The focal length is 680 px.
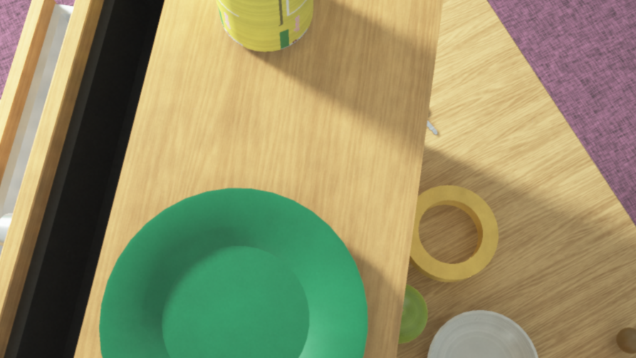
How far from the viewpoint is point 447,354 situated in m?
0.780

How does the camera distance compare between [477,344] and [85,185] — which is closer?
[85,185]

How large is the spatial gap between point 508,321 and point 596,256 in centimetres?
14.5

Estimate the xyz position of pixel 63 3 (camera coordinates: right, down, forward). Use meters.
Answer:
(-0.665, -0.458, 1.778)

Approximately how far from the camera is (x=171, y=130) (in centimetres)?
46.2

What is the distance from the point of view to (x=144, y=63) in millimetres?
602

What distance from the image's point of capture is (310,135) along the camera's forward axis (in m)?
0.463

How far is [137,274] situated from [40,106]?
0.291 metres

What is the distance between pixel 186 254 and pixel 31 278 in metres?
0.116

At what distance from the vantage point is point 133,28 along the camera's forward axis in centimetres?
57.4

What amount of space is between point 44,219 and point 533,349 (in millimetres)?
544

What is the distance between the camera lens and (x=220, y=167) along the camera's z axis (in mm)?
456

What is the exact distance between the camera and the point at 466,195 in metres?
0.811

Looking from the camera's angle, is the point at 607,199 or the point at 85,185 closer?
the point at 85,185

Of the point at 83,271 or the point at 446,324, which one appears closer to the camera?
the point at 83,271

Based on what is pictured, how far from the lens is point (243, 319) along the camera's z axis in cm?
42.6

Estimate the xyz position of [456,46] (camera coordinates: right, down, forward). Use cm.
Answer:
(18.1, -17.2, 88.9)
